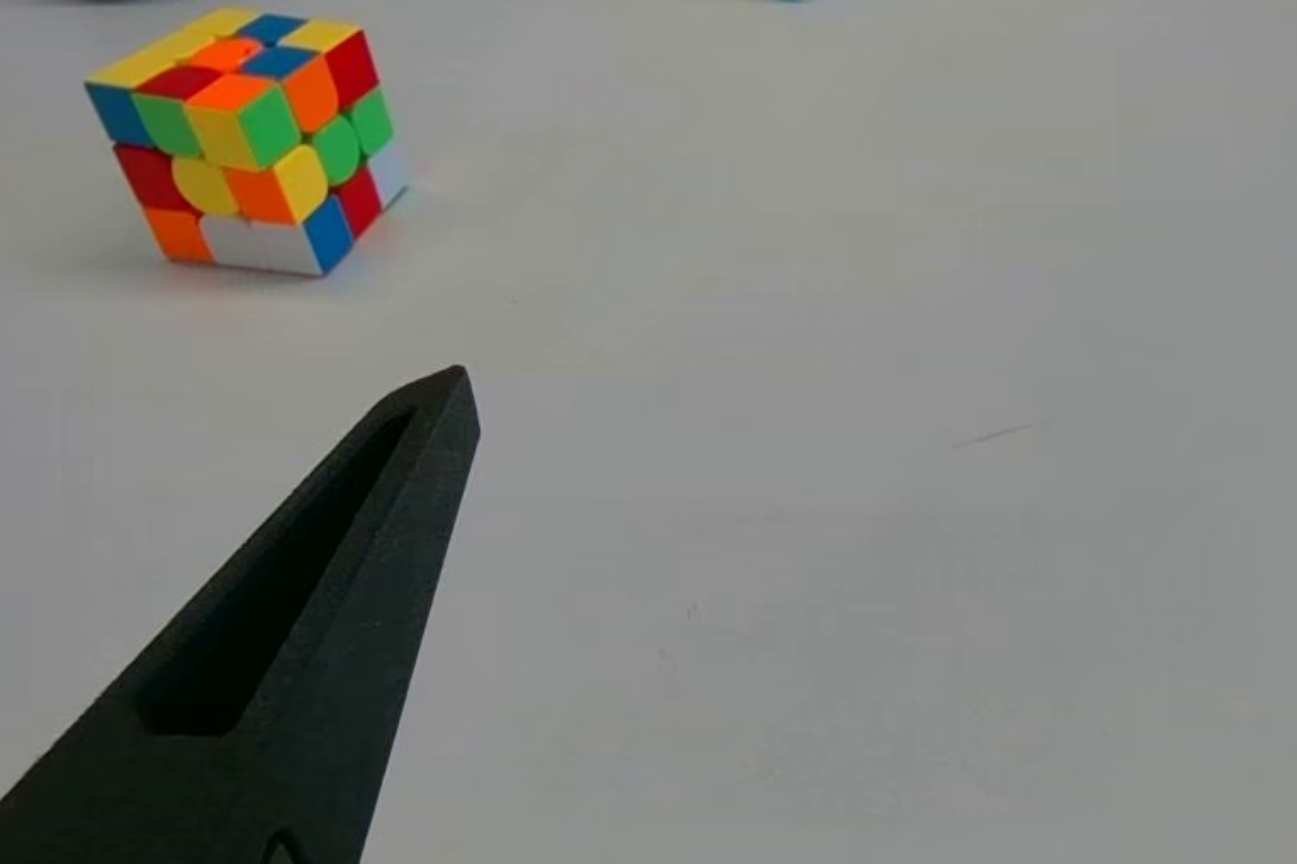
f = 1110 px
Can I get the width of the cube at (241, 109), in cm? 9.4
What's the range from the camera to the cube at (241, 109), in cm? 34.4
